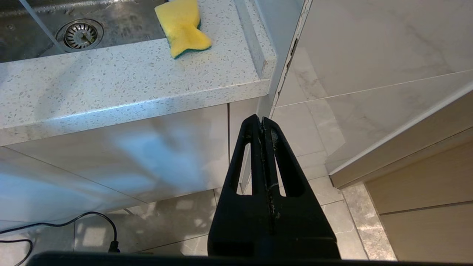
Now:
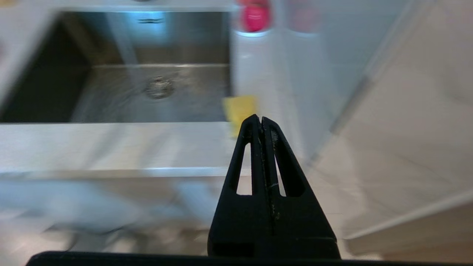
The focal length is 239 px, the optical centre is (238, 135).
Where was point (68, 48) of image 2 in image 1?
out of view
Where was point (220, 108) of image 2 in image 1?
[163, 34]
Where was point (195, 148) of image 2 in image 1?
[120, 68]
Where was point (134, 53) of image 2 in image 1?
out of view
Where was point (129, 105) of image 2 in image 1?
[39, 49]
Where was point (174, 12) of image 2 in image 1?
out of view
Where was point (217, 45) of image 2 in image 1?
out of view
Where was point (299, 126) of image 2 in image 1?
[262, 11]
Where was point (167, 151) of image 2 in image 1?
[80, 78]
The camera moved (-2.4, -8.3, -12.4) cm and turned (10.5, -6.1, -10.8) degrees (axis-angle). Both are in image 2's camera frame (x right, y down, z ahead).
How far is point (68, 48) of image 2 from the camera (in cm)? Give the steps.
In image 1: out of view, so can't triangulate
Depth ≈ 70.6 cm
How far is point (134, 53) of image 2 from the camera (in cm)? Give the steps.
In image 1: out of view, so can't triangulate
Depth ≈ 81.9 cm
